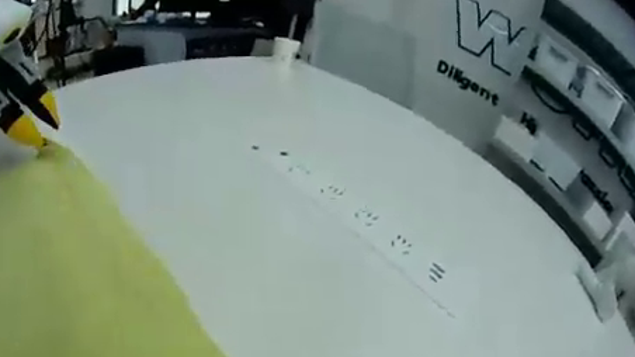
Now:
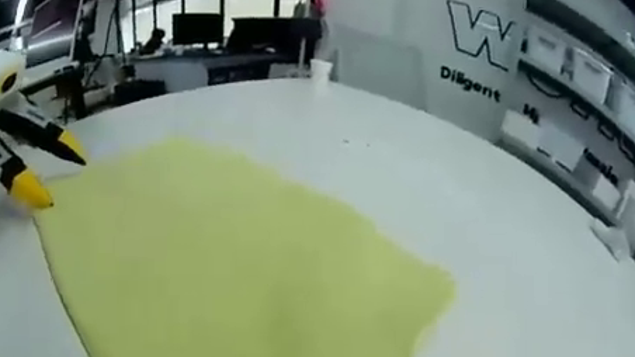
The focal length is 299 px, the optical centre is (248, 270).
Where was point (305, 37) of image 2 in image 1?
[297, 14]
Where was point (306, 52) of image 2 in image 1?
[296, 30]
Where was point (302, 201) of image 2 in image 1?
[122, 261]
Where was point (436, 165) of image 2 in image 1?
[378, 186]
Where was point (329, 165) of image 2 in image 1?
[203, 191]
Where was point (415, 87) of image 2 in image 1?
[405, 78]
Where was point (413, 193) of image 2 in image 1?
[311, 239]
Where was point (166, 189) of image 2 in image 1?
[4, 231]
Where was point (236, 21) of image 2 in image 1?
out of view
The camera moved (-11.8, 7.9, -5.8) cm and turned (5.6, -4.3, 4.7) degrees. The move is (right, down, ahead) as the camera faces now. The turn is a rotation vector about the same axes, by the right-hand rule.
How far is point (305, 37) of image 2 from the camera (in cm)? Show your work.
Same point in image 1: (297, 14)
Lens distortion: too large to triangulate
Estimated depth ≈ 186.5 cm
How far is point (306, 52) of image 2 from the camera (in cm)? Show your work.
Same point in image 1: (296, 30)
Lens distortion: too large to triangulate
Estimated depth ≈ 202.8 cm
